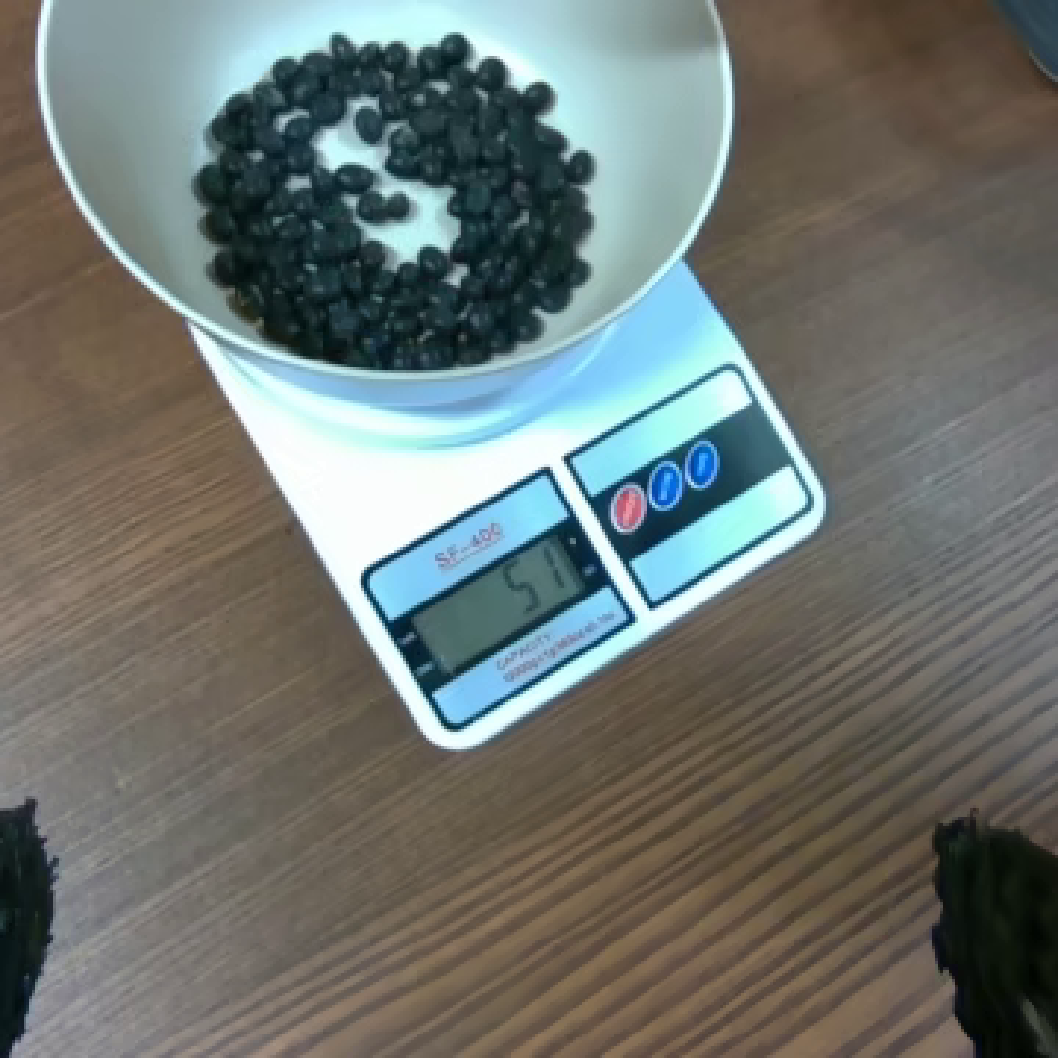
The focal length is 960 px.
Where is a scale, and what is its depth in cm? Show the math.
Position in the image: (533, 518)
Edges: (319, 548), (718, 316)
Span in pixels = sqrt((718 - 319)^2 + (548 - 316)^2) = 462 px
Real span: about 14.9 cm
Distance from the camera = focal length * real span / span in pixels = 960 * 14.9 / 462 = 31.0 cm
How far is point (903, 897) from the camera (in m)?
0.308
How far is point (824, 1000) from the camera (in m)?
0.298
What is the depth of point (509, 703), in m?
0.288
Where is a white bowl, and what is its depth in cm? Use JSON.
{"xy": [148, 60], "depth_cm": 25.7}
